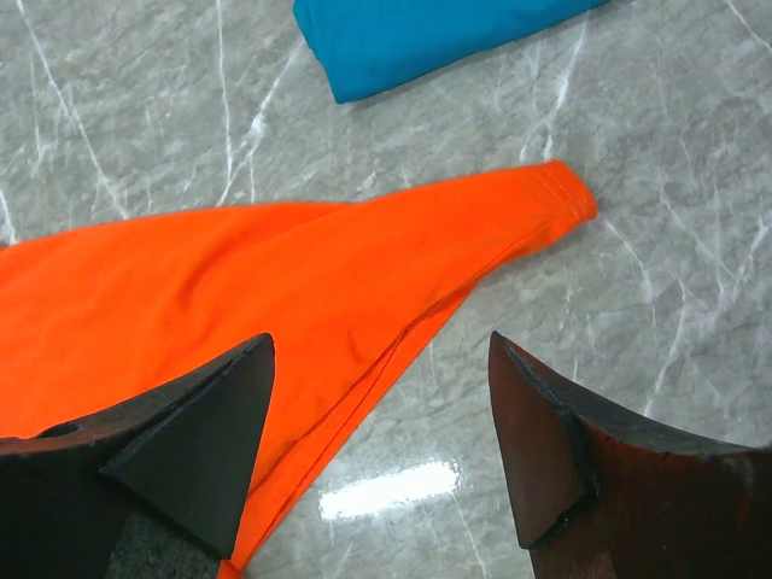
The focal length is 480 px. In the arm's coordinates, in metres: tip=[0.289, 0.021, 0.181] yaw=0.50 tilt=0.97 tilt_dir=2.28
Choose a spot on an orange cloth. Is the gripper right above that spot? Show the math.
Orange cloth: at (113, 308)
Where the gripper would land: (466, 331)
Gap right in the picture ≈ -0.283 m
Gap up in the picture ≈ 0.017 m
Picture right, in the arm's axes = (cos(yaw), sin(yaw)) = (cos(0.50), sin(0.50)) = (0.878, 0.479)
Picture up, in the arm's axes = (-sin(yaw), cos(yaw)) = (-0.479, 0.878)
Move = gap right · picture right + gap up · picture up = -0.283 · (0.878, 0.479) + 0.017 · (-0.479, 0.878) = (-0.257, -0.121) m
Goal = tip + move = (0.289, 0.021) + (-0.257, -0.121) = (0.032, -0.100) m
Length of the move = √((-0.257)² + (-0.121)²) = 0.284 m
Lined up (within 0.02 m)? 0.284 ≥ 0.02, so no
